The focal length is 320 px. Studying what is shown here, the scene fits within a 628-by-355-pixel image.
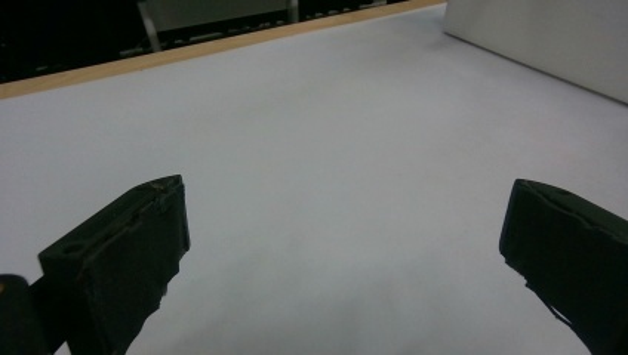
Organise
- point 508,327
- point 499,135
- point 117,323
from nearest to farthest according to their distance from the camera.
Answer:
1. point 117,323
2. point 508,327
3. point 499,135

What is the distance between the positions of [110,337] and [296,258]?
4.96 inches

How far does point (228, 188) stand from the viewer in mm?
222

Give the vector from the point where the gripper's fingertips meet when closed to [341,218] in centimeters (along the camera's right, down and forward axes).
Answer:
(0.8, 1.9, 9.2)

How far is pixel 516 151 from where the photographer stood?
0.258 m

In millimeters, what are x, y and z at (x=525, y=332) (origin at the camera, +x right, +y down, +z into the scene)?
(103, 75, 154)

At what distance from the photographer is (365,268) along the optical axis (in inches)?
7.03

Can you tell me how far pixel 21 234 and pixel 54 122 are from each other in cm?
13.1

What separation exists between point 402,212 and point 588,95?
278mm

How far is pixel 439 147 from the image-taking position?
26.0cm

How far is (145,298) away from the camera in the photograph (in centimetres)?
7.2

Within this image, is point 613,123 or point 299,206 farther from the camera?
point 613,123

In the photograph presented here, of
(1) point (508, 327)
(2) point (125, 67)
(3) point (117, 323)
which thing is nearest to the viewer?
(3) point (117, 323)

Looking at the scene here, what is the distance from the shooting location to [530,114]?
0.299 m

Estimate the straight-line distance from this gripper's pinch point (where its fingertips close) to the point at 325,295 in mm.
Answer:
77

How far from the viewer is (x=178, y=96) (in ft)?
1.025

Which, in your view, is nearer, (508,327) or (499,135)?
(508,327)

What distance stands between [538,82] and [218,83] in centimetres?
34.5

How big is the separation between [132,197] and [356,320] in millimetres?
123

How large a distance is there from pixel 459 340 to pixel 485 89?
0.273 metres

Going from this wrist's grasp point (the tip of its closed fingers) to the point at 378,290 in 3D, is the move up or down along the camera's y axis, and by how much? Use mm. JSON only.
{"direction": "down", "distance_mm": 53}

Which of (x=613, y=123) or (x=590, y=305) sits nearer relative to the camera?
(x=590, y=305)

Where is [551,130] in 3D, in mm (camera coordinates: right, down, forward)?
(211, -41, 280)

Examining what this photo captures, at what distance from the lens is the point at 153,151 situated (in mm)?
250

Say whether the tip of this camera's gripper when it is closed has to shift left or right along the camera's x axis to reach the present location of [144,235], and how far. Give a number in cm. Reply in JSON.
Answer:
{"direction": "left", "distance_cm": 4.8}

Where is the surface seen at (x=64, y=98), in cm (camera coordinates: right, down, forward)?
(-24.0, -7.6, 30.7)

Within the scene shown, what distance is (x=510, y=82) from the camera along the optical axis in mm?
346
